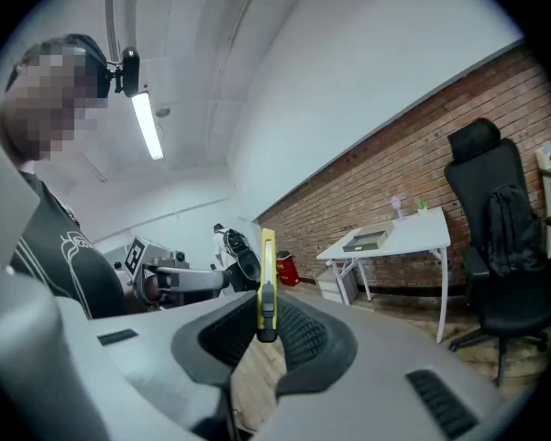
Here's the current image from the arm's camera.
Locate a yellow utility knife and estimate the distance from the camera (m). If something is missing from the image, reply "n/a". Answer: (266, 279), 0.12 m
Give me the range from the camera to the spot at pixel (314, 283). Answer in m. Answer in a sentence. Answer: It's about 1.98 m away.
